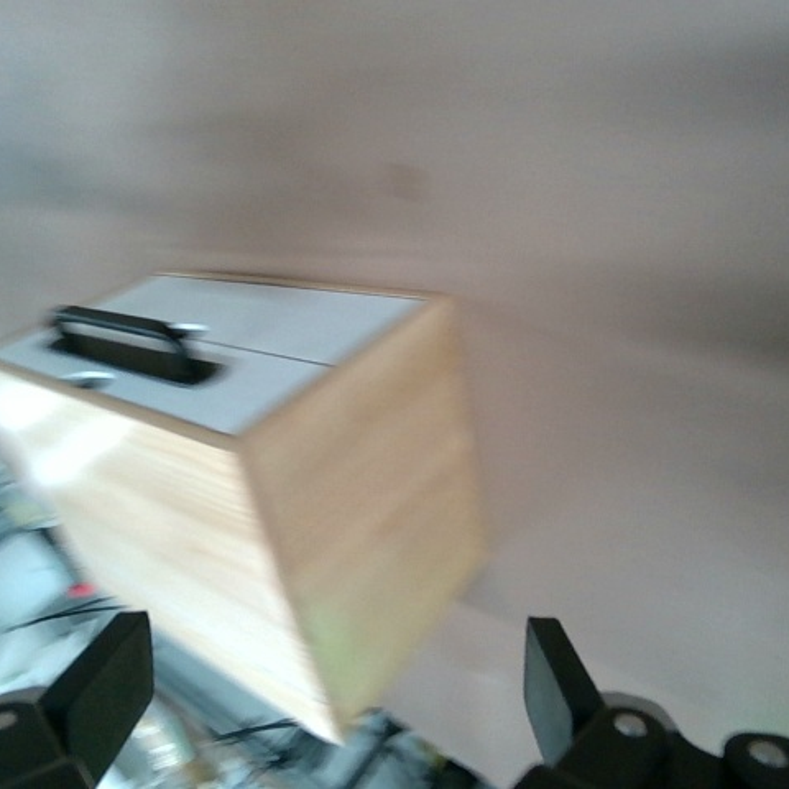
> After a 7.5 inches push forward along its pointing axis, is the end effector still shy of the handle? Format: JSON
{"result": true}
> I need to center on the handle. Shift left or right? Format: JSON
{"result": "left"}
